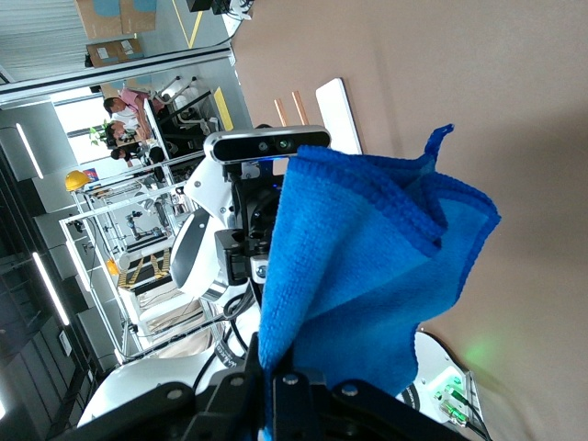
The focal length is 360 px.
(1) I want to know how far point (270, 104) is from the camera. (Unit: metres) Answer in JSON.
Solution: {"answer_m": 1.095}
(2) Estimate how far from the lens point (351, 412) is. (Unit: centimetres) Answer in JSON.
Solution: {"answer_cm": 10.2}
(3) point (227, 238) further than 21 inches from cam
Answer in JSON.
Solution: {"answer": false}
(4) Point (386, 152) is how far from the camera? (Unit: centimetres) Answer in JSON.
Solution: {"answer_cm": 72.4}
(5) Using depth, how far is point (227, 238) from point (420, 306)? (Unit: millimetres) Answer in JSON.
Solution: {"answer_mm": 158}
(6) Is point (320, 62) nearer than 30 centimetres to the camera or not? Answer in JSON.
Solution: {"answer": false}
